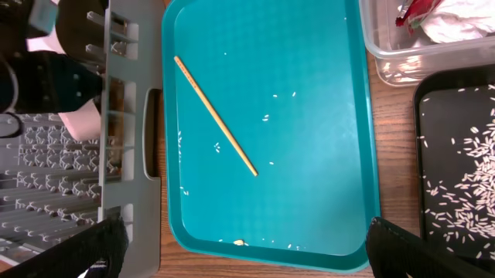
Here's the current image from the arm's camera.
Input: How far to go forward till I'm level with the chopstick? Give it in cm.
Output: 31.6 cm.
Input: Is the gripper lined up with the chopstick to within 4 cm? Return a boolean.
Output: False
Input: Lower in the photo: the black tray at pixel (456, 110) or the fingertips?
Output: The fingertips.
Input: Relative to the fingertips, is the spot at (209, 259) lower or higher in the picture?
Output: Lower.
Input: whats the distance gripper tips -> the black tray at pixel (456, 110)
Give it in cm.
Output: 27.0 cm.
